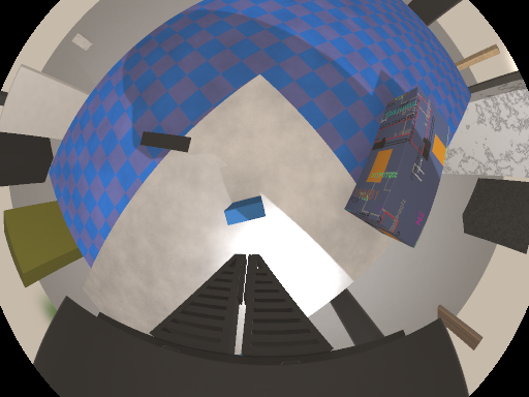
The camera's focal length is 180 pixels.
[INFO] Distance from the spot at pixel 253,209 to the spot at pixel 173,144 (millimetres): 136
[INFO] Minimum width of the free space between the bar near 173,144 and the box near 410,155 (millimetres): 208
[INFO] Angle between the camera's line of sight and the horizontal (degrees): 83
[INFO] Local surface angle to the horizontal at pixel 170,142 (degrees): 0
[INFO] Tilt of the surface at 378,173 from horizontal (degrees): 90
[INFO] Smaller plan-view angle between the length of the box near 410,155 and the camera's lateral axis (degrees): 62
